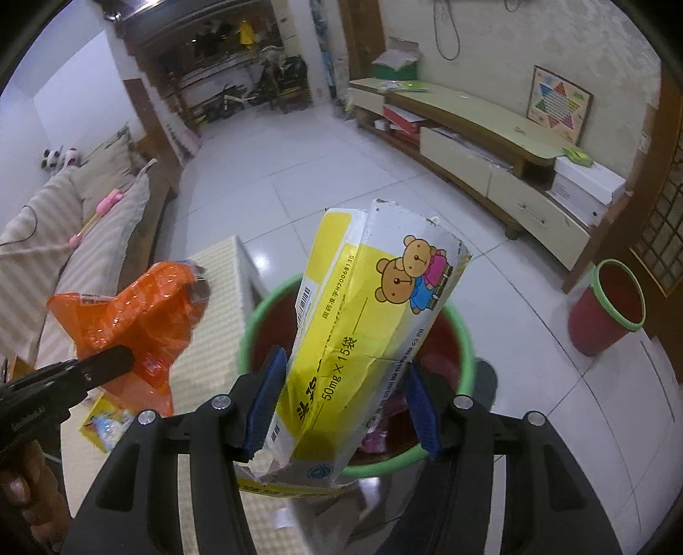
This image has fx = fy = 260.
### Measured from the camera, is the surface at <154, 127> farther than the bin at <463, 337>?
yep

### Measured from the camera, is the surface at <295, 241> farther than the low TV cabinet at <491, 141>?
yep

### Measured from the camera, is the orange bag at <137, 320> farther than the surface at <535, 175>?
nope

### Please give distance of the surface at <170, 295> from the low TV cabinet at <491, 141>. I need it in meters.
About 1.071 m.

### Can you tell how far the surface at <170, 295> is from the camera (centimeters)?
I'd say 12.8 cm.

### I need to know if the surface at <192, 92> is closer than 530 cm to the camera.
yep

